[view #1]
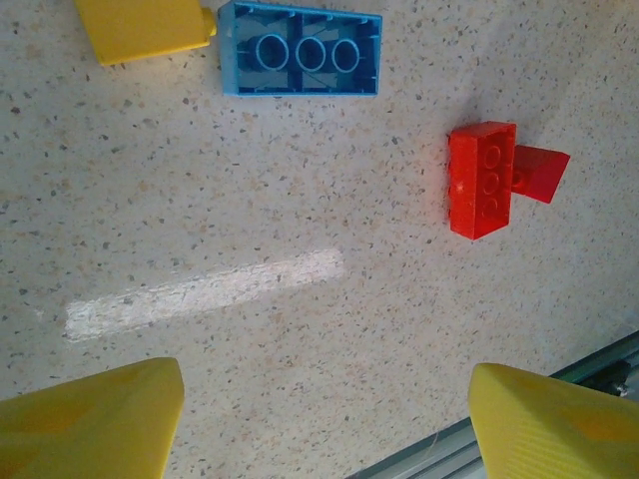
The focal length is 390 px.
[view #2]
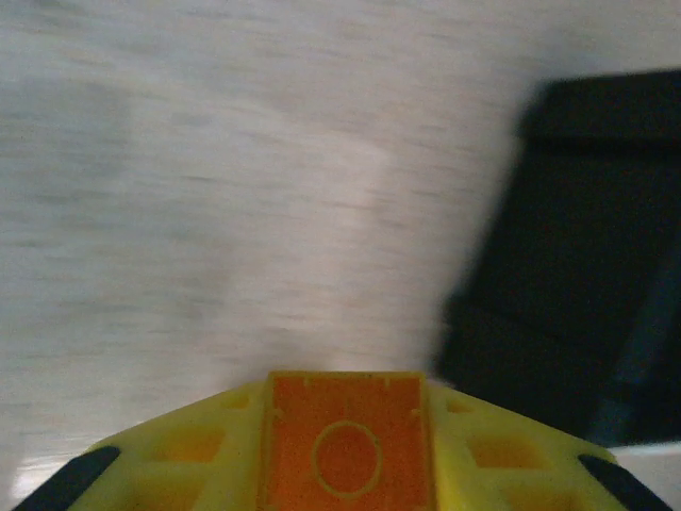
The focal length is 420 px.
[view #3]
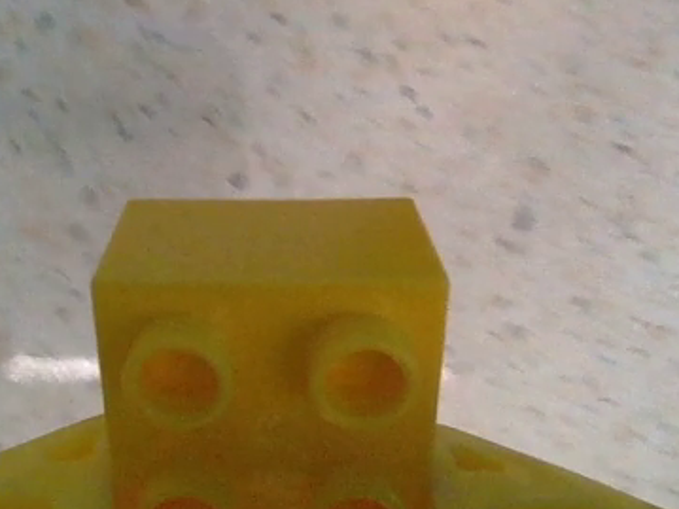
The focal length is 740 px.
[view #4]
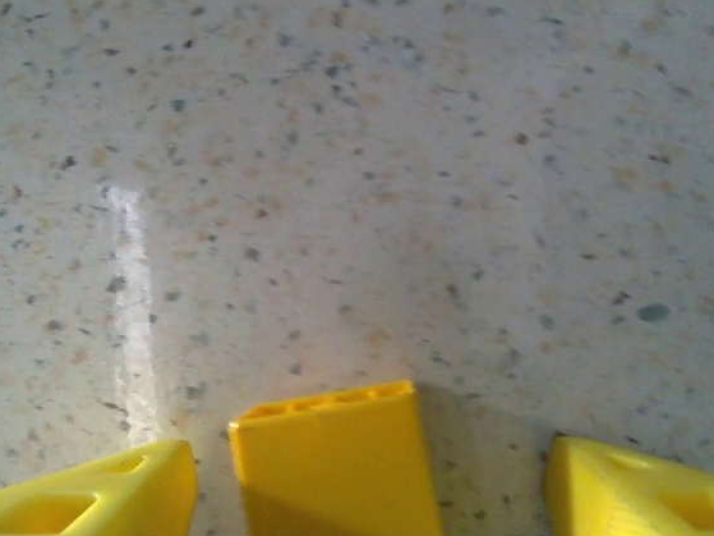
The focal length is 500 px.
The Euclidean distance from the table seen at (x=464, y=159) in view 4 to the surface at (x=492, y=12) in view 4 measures 30 millimetres.
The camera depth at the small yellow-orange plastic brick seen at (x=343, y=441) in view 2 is 79 millimetres.
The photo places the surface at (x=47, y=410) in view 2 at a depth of 114 millimetres.
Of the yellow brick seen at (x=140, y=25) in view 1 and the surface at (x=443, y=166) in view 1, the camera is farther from the surface at (x=443, y=166) in view 1.
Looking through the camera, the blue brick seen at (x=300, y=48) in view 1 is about 152 millimetres away.
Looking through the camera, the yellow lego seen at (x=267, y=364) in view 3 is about 66 millimetres away.
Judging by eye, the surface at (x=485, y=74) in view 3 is 145 millimetres from the camera.
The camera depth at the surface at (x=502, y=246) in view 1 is 290 millimetres.
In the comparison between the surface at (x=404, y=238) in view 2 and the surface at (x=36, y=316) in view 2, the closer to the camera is the surface at (x=36, y=316) in view 2.
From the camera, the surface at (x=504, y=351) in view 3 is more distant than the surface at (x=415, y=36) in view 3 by 41 millimetres.
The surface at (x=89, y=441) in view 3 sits 82 millimetres from the camera.
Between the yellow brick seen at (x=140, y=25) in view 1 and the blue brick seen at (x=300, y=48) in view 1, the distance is 57 millimetres.
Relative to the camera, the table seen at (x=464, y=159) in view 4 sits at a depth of 98 millimetres.
